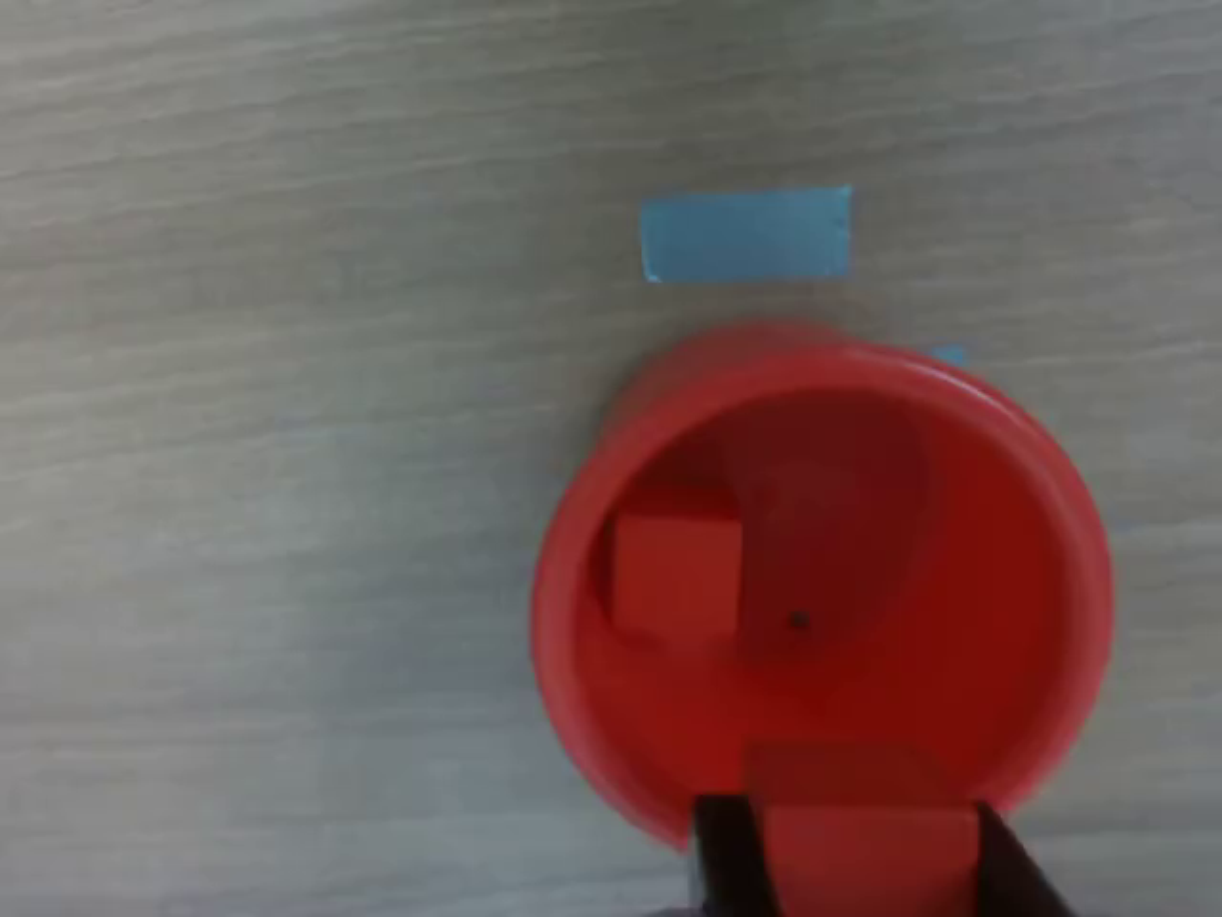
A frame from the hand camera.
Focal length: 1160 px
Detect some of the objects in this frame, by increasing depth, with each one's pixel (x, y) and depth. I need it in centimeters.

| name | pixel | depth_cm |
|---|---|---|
| blue tape piece | [778, 234] | 24.6 |
| blue tape piece | [955, 356] | 25.4 |
| red cup | [927, 572] | 25.9 |

